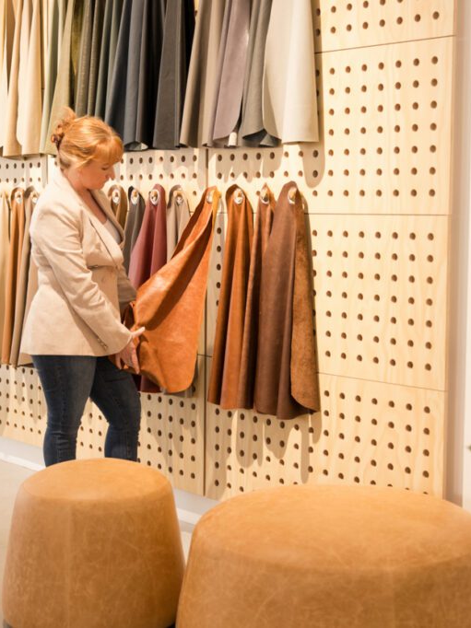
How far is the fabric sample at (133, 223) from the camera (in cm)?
403.5
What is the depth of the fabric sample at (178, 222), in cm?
386.5
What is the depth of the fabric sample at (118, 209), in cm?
415.2
